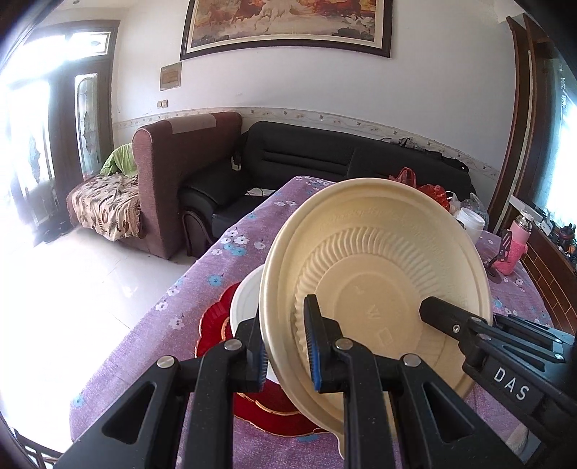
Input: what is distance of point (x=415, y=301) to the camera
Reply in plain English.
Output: 14.7 cm from the camera.
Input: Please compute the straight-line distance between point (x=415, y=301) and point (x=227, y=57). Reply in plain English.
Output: I'd say 224.7 cm.
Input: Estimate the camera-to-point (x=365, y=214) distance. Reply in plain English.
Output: The depth is 13.7 cm.
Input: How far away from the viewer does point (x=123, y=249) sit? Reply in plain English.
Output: 146.5 cm from the camera.
